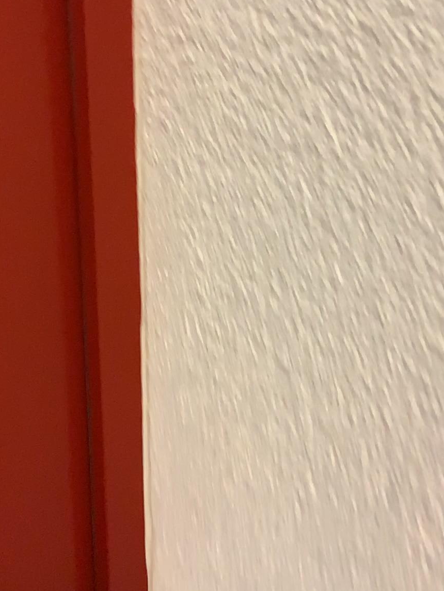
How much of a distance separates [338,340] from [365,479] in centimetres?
6

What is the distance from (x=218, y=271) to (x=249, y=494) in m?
0.12

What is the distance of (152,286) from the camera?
481mm

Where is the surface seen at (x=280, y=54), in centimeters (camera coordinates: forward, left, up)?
(35, -2, 10)

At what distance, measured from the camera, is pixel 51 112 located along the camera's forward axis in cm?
44

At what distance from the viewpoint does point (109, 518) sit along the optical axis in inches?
21.2

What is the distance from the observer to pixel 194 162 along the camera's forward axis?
42 centimetres

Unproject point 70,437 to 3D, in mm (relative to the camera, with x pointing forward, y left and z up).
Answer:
(522, 95, -89)

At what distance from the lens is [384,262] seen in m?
0.33

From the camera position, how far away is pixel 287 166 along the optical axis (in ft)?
1.19

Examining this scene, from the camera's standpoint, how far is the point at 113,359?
0.50 metres

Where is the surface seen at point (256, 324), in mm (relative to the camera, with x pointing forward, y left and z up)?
(401, -17, -14)

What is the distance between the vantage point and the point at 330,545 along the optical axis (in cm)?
40

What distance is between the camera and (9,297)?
17.9 inches
